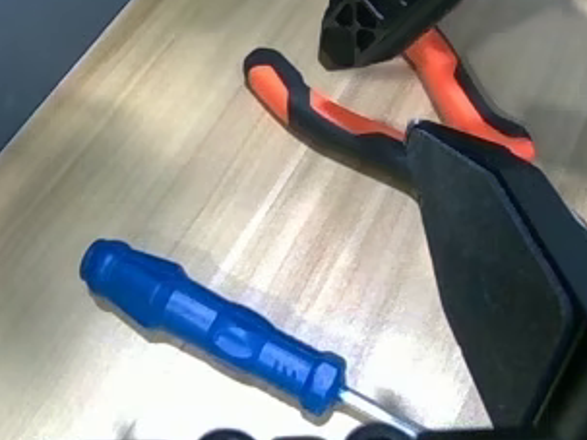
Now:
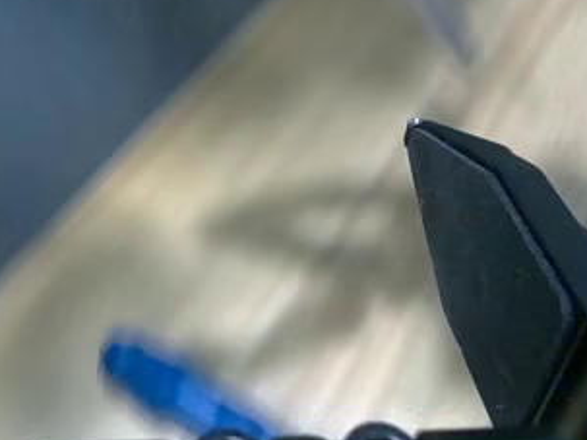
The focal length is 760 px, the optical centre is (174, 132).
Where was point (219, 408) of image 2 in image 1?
[213, 314]
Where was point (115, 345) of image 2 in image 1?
[97, 248]
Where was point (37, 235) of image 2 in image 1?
[6, 135]
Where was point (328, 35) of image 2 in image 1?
out of view
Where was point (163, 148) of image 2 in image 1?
[138, 30]
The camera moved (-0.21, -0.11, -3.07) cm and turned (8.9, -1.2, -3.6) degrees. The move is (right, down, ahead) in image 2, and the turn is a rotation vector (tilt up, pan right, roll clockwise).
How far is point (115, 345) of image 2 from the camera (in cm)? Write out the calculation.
Same point in image 1: (97, 248)
Lens distortion: small
Without the rotation = (97, 248) rotated by (-8.9, 1.2, 3.6) degrees = (99, 367)
Parallax in y = 367 - 345 = 22 px
Pixels from centre = 367 - 132 = 235 px
Depth = (focal length × move down - pixels from centre × move ahead) / parallax = (760 × (-0.11) - 235 × (-3.07)) / 22 = (-83.6 - (-721.45)) / 22 = 637.85 / 22 = 29.0 cm
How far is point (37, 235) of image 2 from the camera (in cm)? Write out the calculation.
Same point in image 1: (6, 135)
Lens distortion: small
Without the rotation = (6, 135) rotated by (-8.9, 1.2, 3.6) degrees = (17, 244)
Parallax in x = 17 - 37 = -20 px
Pixels from centre = 17 - 174 = -157 px
Depth = (focal length × move right - pixels from centre × move ahead) / parallax = (760 × (-0.21) - (-157) × (-3.07)) / (-20) = (-159.6 - 481.99) / (-20) = -641.59 / (-20) = 32.1 cm
